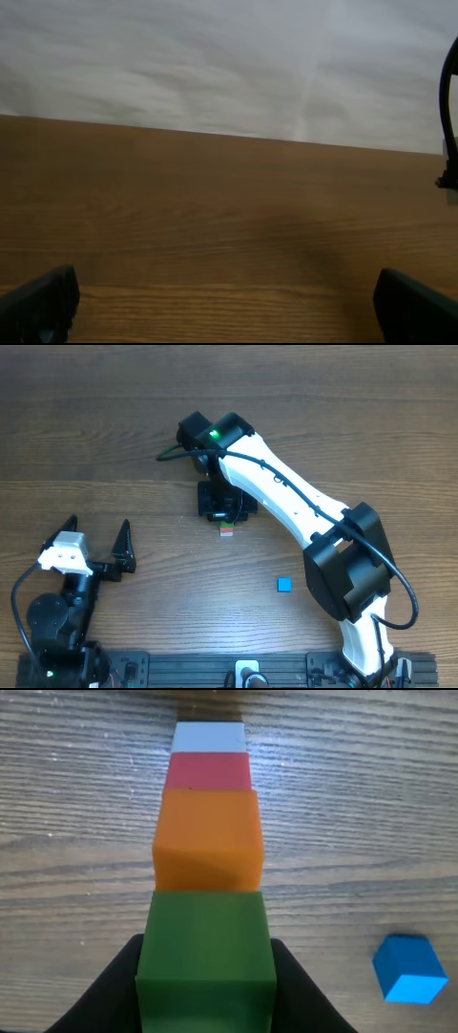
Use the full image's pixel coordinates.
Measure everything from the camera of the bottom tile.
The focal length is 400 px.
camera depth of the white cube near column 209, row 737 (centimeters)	14.1
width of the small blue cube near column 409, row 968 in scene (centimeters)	3.4
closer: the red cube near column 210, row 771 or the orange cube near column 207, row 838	orange cube
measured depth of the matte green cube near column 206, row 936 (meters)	0.083
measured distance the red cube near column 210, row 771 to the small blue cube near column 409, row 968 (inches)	6.7
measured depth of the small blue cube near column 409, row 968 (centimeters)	21.4
